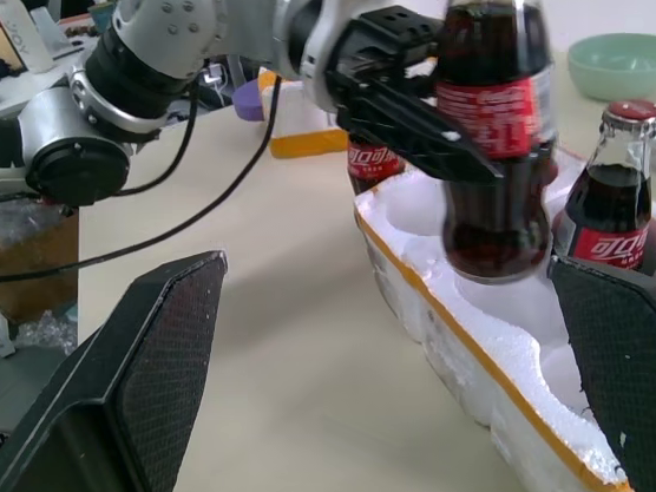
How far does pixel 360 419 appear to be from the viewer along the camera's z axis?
338 millimetres

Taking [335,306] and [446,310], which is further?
[335,306]

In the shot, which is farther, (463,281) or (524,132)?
(463,281)

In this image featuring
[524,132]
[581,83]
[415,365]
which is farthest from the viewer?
[581,83]

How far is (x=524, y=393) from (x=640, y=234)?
0.139m

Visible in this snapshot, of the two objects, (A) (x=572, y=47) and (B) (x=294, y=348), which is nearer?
(B) (x=294, y=348)

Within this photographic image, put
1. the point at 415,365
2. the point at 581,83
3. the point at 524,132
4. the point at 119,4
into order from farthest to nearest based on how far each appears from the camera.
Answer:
1. the point at 581,83
2. the point at 415,365
3. the point at 119,4
4. the point at 524,132

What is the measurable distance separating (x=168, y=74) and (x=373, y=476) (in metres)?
0.286

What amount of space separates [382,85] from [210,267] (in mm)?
155

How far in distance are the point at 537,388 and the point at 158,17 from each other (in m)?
0.280

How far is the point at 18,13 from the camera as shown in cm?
116.5

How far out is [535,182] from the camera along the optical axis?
227 mm

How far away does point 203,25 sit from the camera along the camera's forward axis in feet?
0.851

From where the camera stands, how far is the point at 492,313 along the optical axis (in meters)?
0.286

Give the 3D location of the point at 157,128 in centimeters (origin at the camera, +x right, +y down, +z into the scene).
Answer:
(-11.8, -8.2, 32.1)

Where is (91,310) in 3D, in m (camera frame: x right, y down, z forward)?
(-0.234, 0.064, 0.458)

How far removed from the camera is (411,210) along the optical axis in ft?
1.219

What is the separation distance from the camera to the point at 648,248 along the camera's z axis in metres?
0.305

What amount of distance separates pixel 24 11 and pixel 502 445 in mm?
1454

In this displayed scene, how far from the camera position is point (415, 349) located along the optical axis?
1.224ft

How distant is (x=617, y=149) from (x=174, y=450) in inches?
11.11

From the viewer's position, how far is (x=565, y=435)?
21.4 centimetres

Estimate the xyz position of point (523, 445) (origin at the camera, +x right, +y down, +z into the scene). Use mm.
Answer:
(107, 109, 258)
